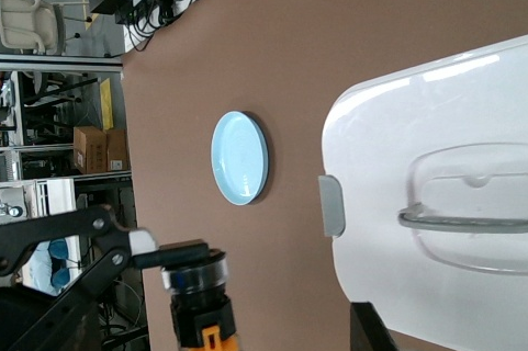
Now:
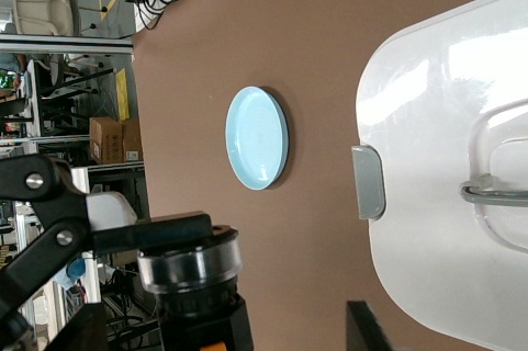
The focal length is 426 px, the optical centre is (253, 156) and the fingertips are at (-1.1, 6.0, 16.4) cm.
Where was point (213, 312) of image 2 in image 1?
[210, 306]
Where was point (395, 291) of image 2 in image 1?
[352, 294]
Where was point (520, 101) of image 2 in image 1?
[443, 148]
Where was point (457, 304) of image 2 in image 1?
[397, 304]
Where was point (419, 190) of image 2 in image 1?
[371, 214]
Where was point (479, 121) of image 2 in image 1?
[413, 161]
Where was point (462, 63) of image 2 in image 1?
[402, 115]
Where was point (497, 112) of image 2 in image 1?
[427, 155]
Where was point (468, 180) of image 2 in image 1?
[405, 207]
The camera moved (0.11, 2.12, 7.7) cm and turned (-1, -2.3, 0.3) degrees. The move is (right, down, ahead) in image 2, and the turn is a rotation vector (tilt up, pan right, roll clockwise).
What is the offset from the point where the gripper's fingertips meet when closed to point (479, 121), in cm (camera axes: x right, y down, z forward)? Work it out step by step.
In image 1: (413, 161)
Lens distortion: small
With the camera's turn undone = (413, 161) rotated by (1, 2.3, -0.3) degrees = (433, 153)
Shift in x = 433 - 479 = -46 px
Pixels from centre = 433 - 253 = 180 px
Depth = (focal length * move right - pixels from centre * move ahead) / shift = (426 * 0.11 - 180 * 7.7) / (-46) = (46.86 - 1386) / (-46) = -1339.14 / (-46) = 29.1 cm
Right of the camera: about 15.6 cm
Down from the camera: about -2.4 cm
Offset = (right, down, depth) - fingertips = (15.6, -2.4, 29.1) - (-1.1, 6.0, 16.4) = (16.7, -8.4, 12.7) cm
Is that point where the fingertips would close? no
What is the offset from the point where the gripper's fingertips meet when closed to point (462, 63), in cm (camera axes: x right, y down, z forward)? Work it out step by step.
In image 1: (402, 115)
Lens distortion: small
With the camera's turn undone = (402, 115) rotated by (1, 2.3, -0.3) degrees = (422, 106)
Shift in y = 106 - 63 = 43 px
Pixels from centre = 106 - 156 = -50 px
Depth = (focal length * move down - pixels from centre * move ahead) / shift = (426 * 2.12 - (-50) * 7.7) / 43 = (903.12 - (-385)) / 43 = 1288.12 / 43 = 30.0 cm
Right of the camera: about 14.9 cm
Down from the camera: about -6.6 cm
Offset = (right, down, depth) - fingertips = (14.9, -6.6, 30.0) - (-1.1, 6.0, 16.4) = (16.0, -12.6, 13.6) cm
Is that point where the fingertips would close? no
